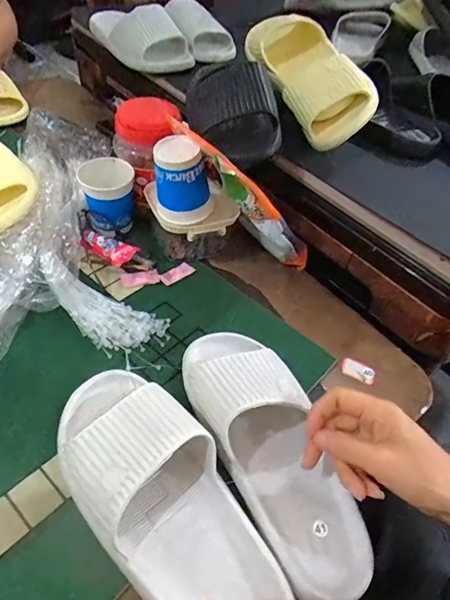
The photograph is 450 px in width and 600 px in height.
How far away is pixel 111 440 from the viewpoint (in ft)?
1.12

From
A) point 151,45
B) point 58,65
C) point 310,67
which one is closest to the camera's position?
point 310,67

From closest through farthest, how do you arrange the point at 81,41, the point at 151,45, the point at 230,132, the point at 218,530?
1. the point at 218,530
2. the point at 230,132
3. the point at 151,45
4. the point at 81,41

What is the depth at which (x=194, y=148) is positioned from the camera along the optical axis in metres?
0.47

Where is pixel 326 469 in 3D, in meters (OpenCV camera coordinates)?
(0.090, 0.151, 0.376)

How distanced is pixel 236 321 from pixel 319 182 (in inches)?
8.29

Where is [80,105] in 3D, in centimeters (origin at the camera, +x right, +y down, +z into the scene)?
(-37.0, -49.6, 109.5)

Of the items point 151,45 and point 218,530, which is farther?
point 151,45

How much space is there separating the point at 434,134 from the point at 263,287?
338mm

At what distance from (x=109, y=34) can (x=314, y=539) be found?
848mm

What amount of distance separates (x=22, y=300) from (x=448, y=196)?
0.60 meters

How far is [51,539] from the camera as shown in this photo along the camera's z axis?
0.33m

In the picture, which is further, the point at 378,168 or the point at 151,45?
the point at 151,45

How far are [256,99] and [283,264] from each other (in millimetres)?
215

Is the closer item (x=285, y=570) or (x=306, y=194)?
(x=285, y=570)

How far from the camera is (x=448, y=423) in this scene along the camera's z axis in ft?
4.14

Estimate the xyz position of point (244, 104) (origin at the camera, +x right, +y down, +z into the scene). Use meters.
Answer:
(0.023, -0.237, 0.518)

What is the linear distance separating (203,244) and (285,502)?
1.095 ft

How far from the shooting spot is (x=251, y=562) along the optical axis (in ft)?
1.05

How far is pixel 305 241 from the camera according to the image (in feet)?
1.98

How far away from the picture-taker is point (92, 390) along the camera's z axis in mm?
398

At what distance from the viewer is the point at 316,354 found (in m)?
0.49

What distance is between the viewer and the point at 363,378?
476 mm
